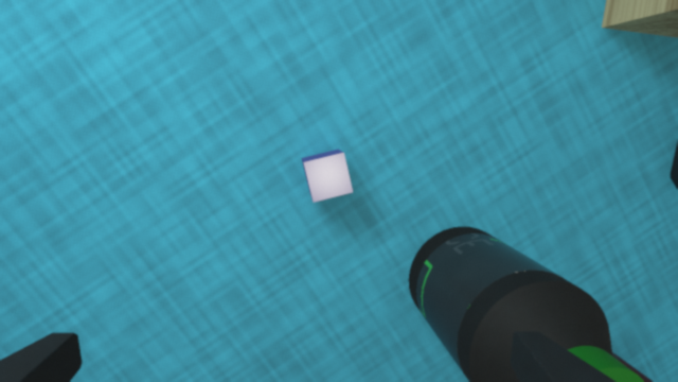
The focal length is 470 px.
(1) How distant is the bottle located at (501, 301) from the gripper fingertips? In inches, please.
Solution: 3.7 in
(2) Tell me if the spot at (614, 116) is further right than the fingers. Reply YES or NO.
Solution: YES
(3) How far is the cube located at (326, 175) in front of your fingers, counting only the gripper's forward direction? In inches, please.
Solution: 4.7 in
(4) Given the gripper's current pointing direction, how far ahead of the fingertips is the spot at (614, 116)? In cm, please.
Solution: 16.1 cm
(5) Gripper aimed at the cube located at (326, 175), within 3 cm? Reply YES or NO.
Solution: YES
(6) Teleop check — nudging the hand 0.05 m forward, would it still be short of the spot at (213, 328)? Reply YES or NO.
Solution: YES
